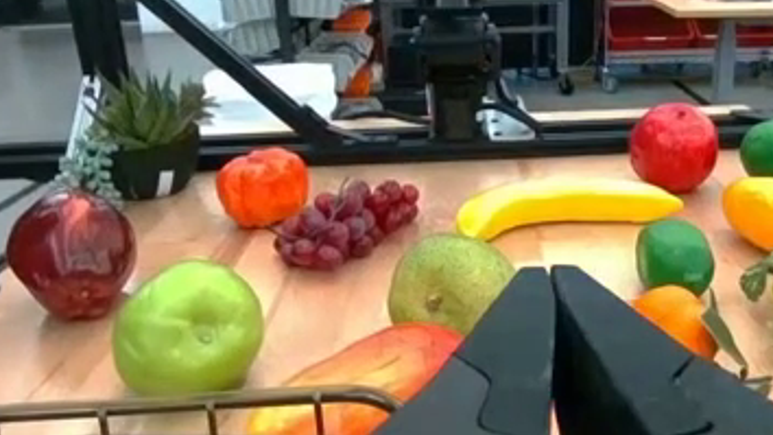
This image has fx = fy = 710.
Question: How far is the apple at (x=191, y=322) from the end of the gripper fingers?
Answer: about 30.3 cm

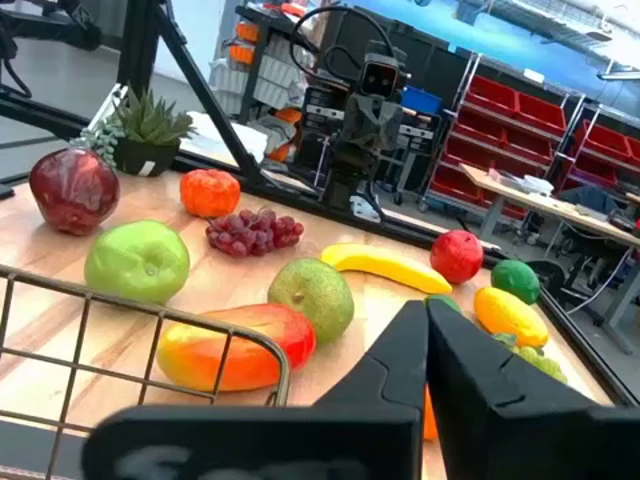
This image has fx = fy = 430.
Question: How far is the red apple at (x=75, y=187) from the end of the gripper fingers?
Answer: about 43.4 cm

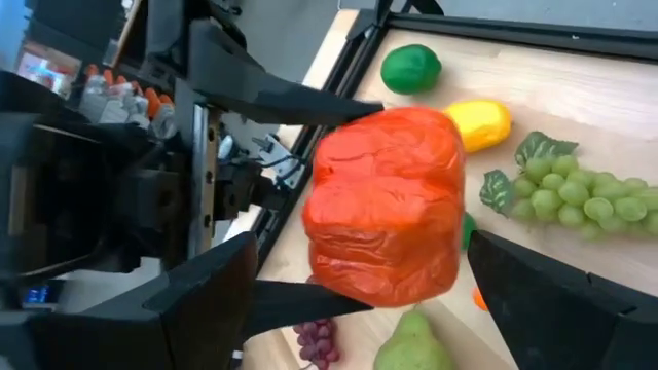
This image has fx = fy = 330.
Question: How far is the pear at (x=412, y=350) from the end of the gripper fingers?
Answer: about 26.8 cm

